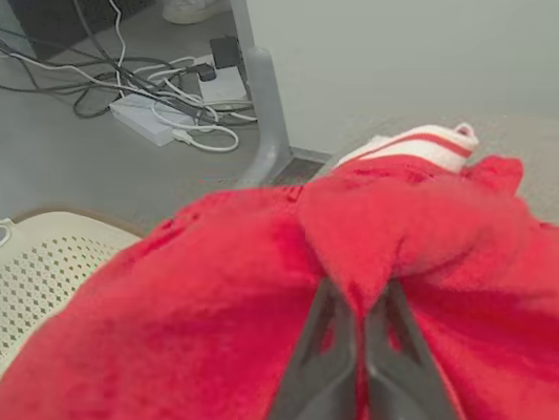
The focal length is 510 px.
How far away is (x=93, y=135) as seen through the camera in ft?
3.531

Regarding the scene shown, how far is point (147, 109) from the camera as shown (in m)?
1.105

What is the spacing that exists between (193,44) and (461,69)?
0.882 metres

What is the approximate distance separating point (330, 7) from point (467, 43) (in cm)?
17.9

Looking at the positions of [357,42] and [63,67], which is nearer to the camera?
[357,42]

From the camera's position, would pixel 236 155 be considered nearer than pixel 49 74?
Yes

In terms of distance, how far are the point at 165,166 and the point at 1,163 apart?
326 millimetres

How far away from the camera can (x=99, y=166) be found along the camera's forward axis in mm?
994

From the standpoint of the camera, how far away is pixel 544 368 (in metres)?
0.117

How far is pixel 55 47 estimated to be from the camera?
139.1cm

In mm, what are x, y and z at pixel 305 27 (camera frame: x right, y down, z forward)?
(38, -240, 702)

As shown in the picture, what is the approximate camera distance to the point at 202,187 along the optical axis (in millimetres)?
891

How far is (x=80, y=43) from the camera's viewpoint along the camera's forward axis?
1.440m

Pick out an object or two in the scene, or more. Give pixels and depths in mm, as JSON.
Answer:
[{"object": "desk leg", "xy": [248, 26], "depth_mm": 747}, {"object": "garment", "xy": [519, 340], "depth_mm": 117}, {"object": "cream perforated basket", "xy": [4, 287], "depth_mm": 673}]

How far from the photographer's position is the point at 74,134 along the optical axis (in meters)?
1.087

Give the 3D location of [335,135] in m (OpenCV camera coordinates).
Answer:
(0.086, -0.112, 0.782)

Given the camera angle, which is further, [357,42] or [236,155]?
[236,155]

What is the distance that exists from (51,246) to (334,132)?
406mm
